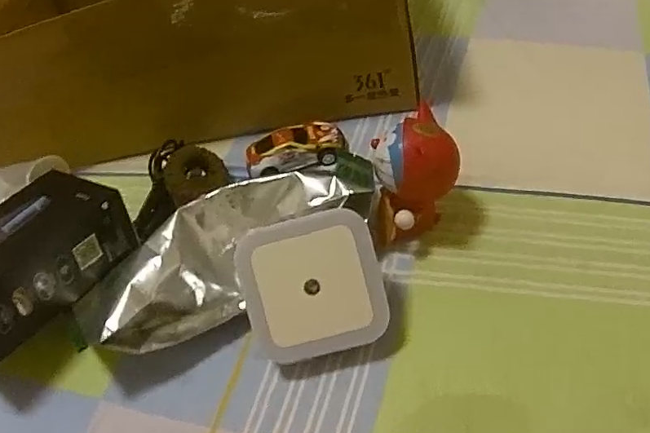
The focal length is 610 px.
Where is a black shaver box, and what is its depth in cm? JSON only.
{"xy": [24, 262], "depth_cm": 29.5}
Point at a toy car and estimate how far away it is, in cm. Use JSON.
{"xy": [296, 148], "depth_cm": 37.5}
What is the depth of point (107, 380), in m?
0.318
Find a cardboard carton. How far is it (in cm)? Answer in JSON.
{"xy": [241, 7], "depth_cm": 33.5}
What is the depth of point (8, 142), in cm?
42.0
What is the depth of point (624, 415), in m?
0.246
